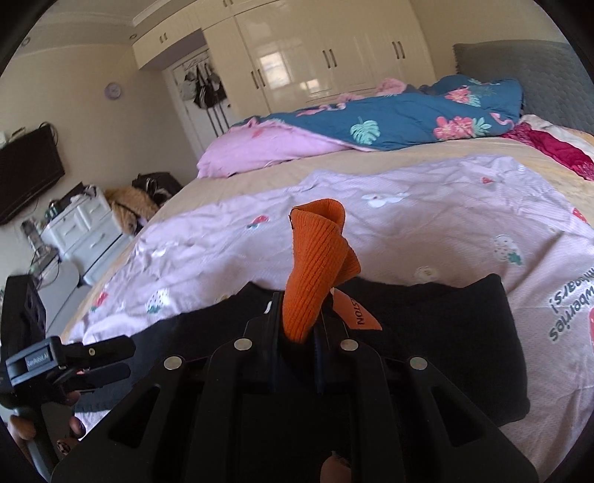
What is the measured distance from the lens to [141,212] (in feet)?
4.70

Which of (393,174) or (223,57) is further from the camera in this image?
(223,57)

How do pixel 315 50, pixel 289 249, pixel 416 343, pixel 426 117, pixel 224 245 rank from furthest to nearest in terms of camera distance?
pixel 315 50 → pixel 426 117 → pixel 224 245 → pixel 289 249 → pixel 416 343

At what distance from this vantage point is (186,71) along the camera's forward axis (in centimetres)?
227.4

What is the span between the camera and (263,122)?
3.581ft

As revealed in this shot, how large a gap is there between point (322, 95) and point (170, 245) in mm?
2306

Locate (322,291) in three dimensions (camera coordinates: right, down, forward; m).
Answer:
(0.011, 0.019, 0.091)

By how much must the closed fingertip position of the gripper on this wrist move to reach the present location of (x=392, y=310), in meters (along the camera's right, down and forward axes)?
(0.108, 0.037, 0.100)

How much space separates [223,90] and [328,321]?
3.36 metres

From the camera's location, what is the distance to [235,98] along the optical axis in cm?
210.7

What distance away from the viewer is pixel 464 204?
0.33 meters

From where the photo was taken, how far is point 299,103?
2146 millimetres

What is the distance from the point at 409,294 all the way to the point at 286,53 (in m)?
2.59

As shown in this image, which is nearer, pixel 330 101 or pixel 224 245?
pixel 224 245

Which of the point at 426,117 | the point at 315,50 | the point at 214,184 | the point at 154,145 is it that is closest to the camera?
the point at 426,117

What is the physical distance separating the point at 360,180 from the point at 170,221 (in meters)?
0.54

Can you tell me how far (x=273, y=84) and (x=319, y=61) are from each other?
1.838ft

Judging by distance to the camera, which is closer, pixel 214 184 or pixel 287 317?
pixel 287 317

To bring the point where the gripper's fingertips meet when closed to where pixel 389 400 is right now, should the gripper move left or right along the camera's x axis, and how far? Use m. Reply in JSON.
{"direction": "right", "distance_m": 0.025}

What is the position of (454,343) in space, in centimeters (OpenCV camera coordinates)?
(15.6, 9.7, 16.8)

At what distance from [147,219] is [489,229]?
186.0 cm

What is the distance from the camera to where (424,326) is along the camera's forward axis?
198 mm

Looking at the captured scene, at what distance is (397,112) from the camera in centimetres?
68.4

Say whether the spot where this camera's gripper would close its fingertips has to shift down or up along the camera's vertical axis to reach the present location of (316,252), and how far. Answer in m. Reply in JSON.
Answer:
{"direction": "up", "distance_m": 0.033}

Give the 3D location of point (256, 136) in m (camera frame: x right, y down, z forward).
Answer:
(-0.190, -0.529, 1.017)

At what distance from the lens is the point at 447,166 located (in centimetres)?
46.9

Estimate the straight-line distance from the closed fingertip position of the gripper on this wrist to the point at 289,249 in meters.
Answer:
0.27
